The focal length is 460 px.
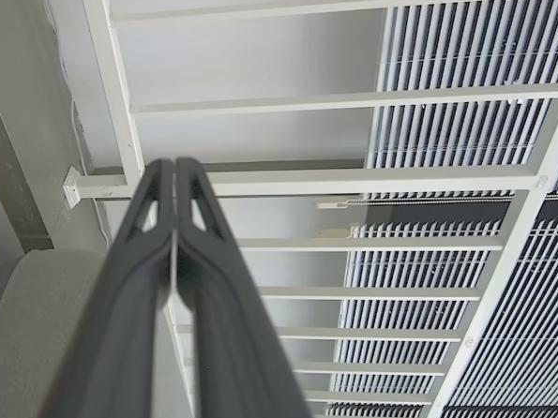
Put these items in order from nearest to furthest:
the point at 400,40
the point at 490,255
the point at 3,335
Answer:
the point at 3,335 → the point at 400,40 → the point at 490,255

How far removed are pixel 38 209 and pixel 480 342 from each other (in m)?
1.271

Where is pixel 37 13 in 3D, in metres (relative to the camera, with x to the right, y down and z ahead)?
(-0.466, -0.384, 0.786)

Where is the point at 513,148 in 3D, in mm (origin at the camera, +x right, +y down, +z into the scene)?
(458, -127, 1046)

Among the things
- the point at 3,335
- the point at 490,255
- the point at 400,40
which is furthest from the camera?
the point at 490,255

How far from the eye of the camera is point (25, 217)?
0.818 meters

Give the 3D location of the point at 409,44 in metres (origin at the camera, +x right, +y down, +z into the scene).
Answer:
(0.231, -0.297, 0.875)

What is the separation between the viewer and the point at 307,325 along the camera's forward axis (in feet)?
4.871

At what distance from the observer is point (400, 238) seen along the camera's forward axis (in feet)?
4.012

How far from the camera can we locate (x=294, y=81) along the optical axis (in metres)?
1.093

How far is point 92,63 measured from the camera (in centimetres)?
94.1

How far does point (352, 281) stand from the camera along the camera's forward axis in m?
1.333

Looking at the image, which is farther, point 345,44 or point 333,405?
point 333,405

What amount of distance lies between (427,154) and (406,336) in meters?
0.608

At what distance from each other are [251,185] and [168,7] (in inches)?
16.85

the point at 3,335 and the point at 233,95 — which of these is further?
the point at 233,95

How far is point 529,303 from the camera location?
4.619 ft

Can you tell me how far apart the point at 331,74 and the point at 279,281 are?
60.4cm

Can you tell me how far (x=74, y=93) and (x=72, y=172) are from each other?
195 millimetres

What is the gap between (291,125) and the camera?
1129mm

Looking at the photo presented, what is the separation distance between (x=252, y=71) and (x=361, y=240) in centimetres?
49.1

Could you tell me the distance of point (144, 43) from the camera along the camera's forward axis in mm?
970

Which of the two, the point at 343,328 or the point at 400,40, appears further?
the point at 343,328
